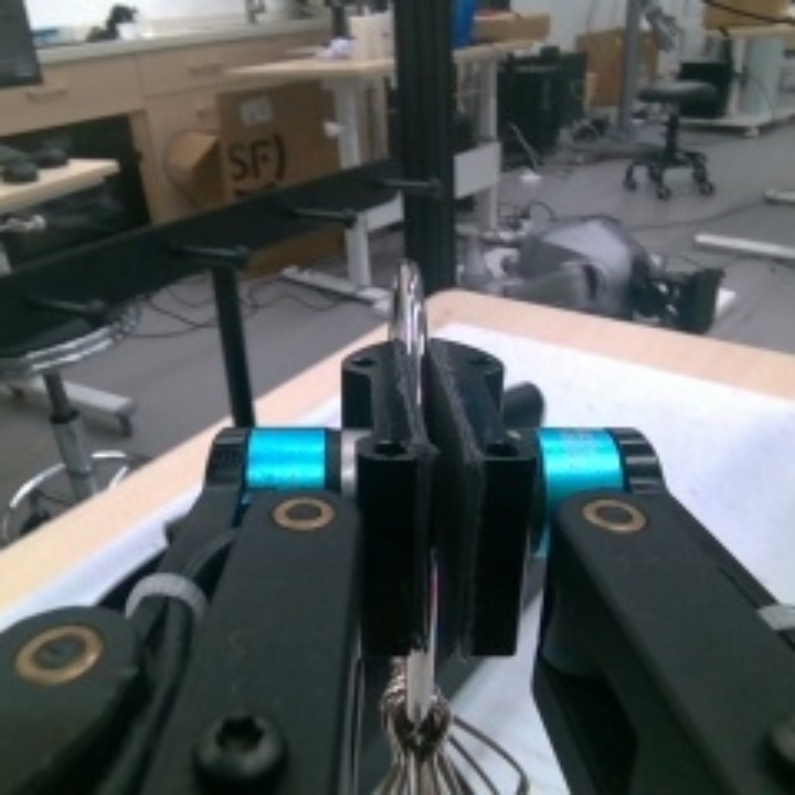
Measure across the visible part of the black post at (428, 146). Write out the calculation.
Physical span ~ 10.1 cm
Endpoints: (400, 147), (453, 146)
Apparent span = sqrt((453 - 400)**2 + (147 - 146)**2) = 53 px
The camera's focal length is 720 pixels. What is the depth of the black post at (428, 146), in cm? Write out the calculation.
Depth = focal length * physical span / apparent span = 720 * 10.1 / 53 = 137.2 cm
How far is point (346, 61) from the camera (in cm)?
215.4
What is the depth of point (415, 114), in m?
1.343
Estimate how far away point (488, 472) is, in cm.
8.1
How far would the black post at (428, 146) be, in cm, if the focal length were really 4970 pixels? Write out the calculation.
Depth = focal length * physical span / apparent span = 4970 * 10.1 / 53 = 947.1 cm
